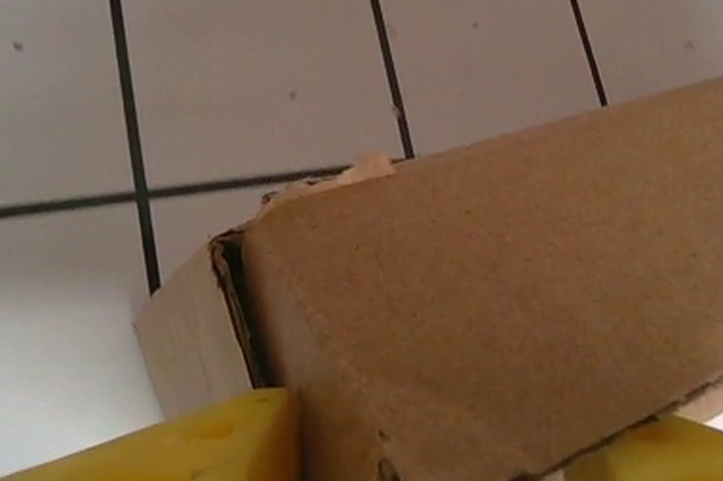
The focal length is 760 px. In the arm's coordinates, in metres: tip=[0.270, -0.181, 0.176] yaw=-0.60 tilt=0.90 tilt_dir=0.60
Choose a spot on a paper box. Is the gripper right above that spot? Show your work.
Paper box: at (615, 248)
Going straight down, the gripper lands at: (432, 428)
Gap right in the picture: about 0.019 m
Gap up in the picture: about 0.022 m
Picture right, in the arm's axes = (cos(yaw), sin(yaw)) = (cos(-0.60), sin(-0.60)) = (0.825, -0.565)
Picture up, in the arm's axes = (-sin(yaw), cos(yaw)) = (0.565, 0.825)
Move = gap right * picture right + gap up * picture up = 0.019 * (0.825, -0.565) + 0.022 * (0.565, 0.825) = (0.028, 0.007) m
Target = tip + move = (0.270, -0.181) + (0.028, 0.007) = (0.298, -0.174) m
Distance to move = sqrt(0.028^2 + 0.007^2) = 0.029 m
Lined up (within 0.02 m)? 0.029 >= 0.02, so no
